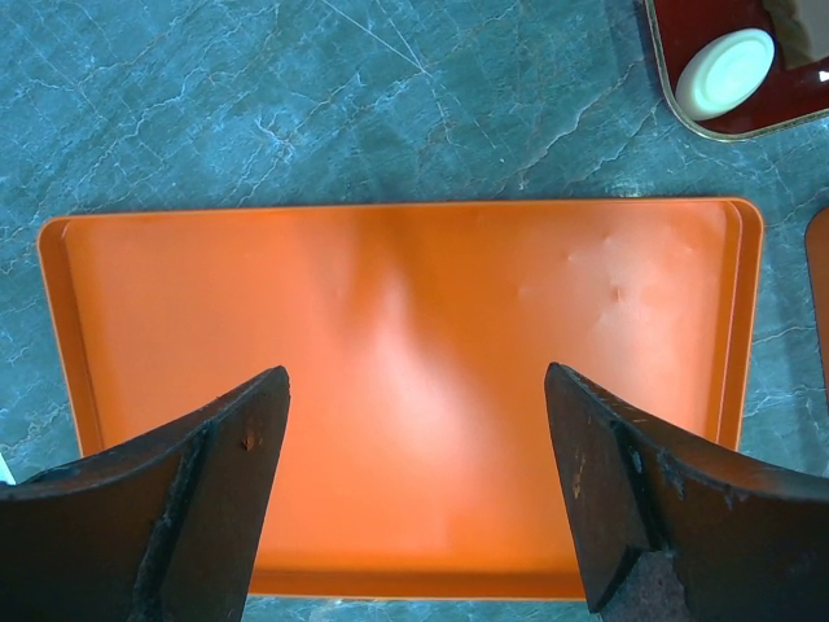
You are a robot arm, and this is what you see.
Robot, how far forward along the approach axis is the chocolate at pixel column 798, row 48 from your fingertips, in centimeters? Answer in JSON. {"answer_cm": 12.2}
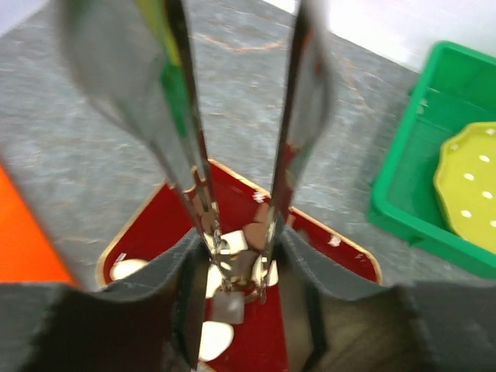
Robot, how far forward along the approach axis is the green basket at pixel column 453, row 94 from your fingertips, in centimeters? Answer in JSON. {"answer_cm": 26.6}
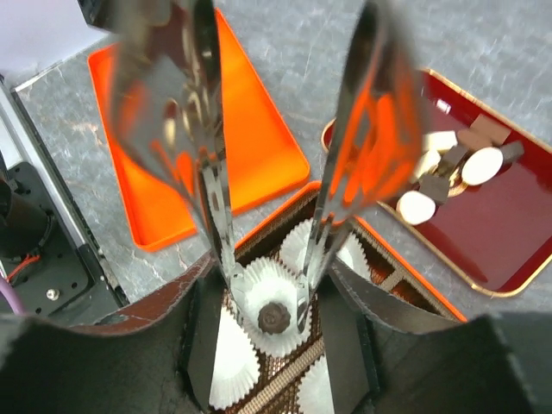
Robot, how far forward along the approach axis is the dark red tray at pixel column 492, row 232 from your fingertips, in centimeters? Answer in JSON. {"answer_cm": 11.0}
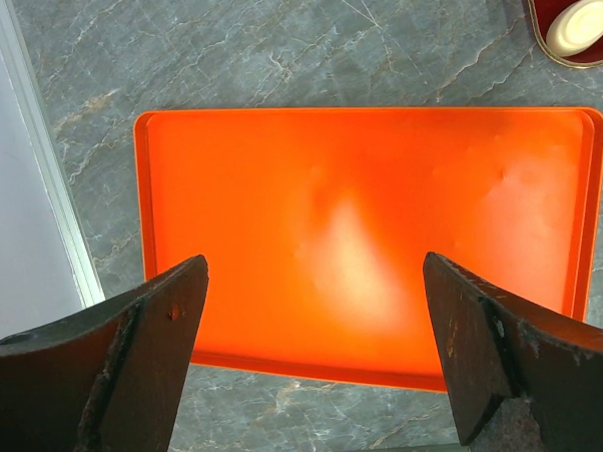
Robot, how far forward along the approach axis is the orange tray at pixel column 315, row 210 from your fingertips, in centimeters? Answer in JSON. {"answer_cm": 10.6}
